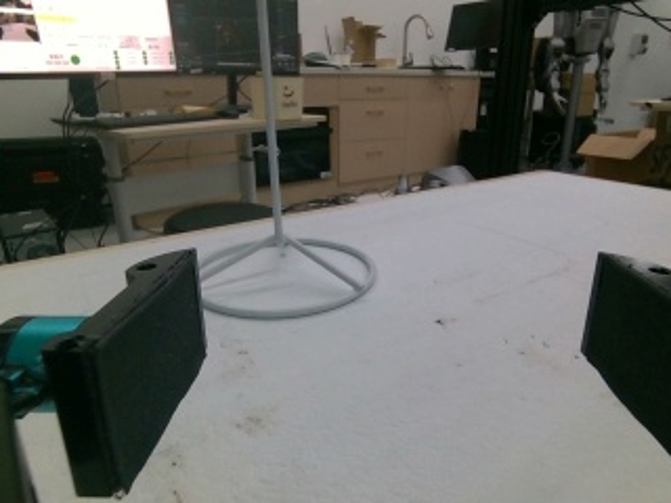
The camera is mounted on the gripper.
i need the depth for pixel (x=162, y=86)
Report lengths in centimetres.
234.1 centimetres

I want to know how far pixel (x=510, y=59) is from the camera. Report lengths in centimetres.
144.7 centimetres

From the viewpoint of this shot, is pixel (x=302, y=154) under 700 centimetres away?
Yep

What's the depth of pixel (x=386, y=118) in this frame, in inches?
124.1 inches

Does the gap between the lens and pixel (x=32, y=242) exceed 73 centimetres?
Yep

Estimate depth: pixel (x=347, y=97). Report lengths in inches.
116.1 inches

